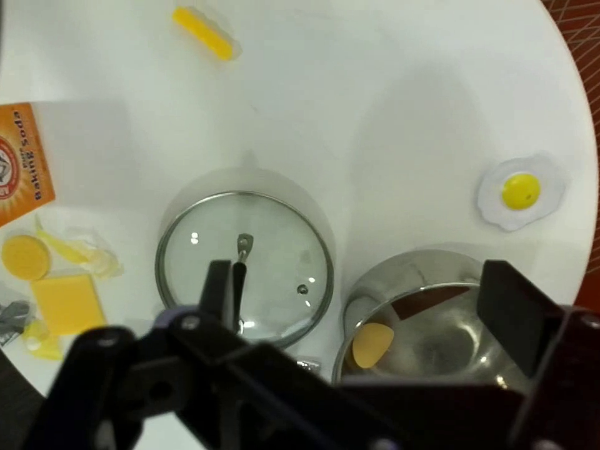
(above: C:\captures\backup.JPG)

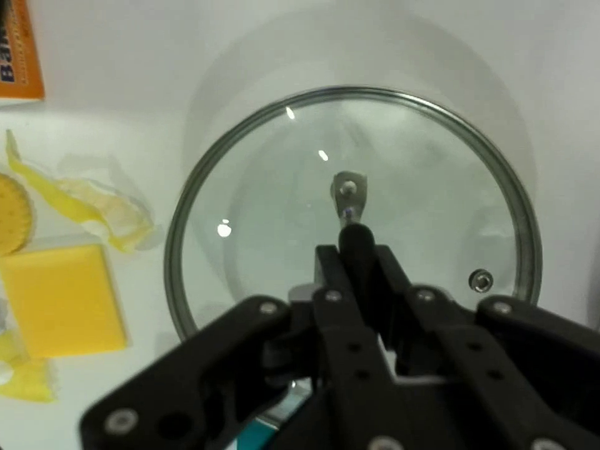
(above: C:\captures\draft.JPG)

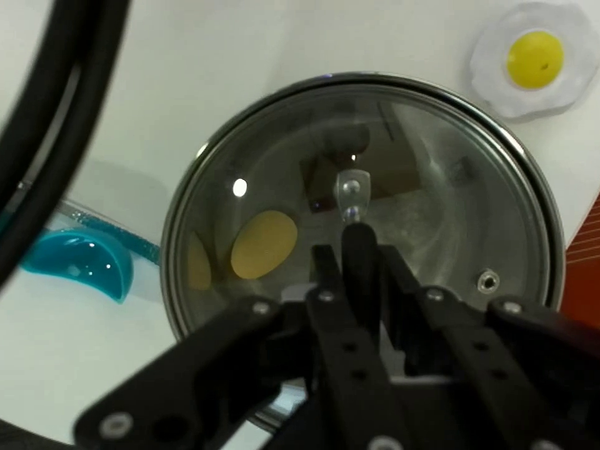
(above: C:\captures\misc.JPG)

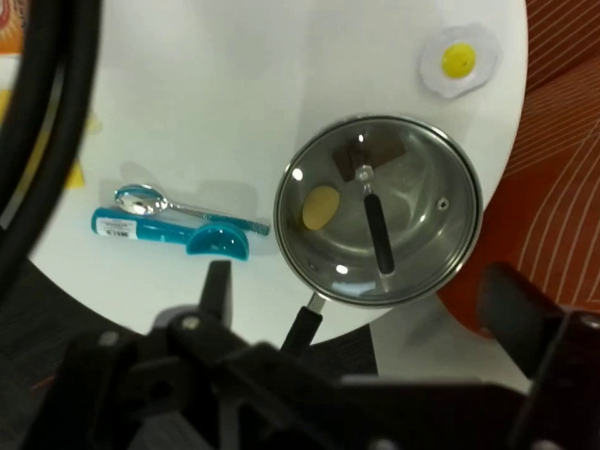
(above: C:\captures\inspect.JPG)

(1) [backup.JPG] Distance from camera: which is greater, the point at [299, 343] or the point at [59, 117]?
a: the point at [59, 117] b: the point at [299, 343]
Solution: b
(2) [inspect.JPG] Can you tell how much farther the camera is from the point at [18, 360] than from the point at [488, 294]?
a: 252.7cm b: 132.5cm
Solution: b
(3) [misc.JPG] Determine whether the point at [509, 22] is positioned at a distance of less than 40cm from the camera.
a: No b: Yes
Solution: b
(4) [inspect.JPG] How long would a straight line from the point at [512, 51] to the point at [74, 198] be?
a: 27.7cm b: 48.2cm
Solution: b
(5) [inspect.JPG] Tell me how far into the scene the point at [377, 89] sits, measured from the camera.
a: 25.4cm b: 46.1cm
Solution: b
